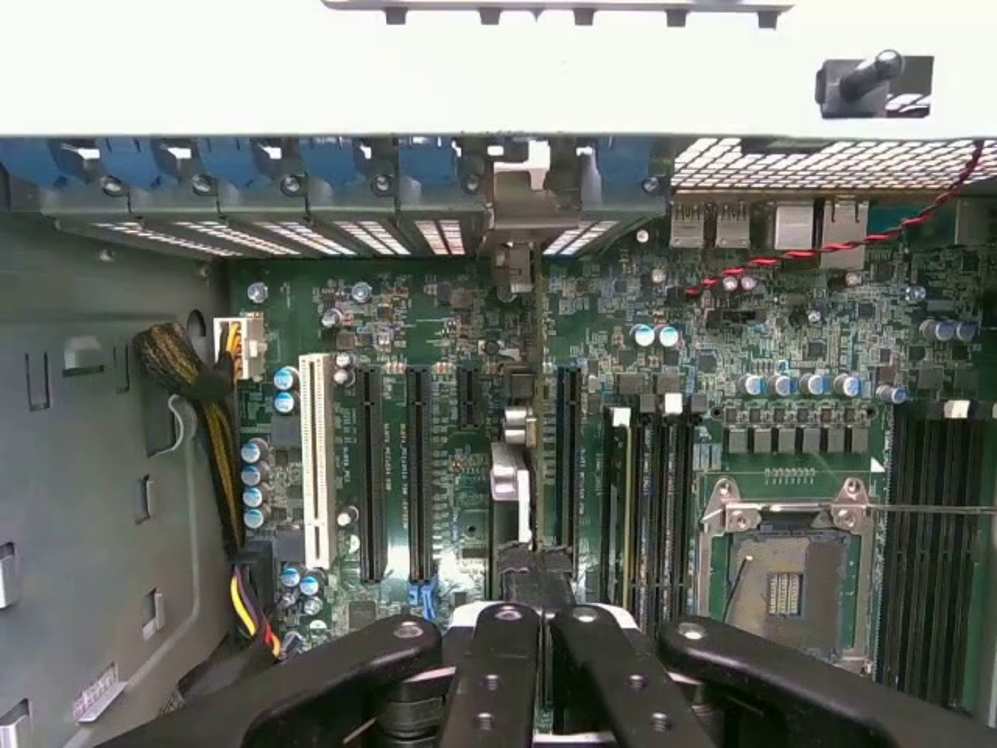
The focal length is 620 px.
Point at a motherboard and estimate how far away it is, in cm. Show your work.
Position in the image: (725, 437)
Endpoints: (243, 457), (980, 457)
Size in the image = 980 - 243 = 737 px
Physical size ≈ 30.9 cm
Distance from the camera = focal length · physical size / size in the image = 620 · 30.9 / 737 = 26.0 cm
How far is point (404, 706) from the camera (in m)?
0.10
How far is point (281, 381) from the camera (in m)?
0.24
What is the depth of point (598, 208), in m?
0.14
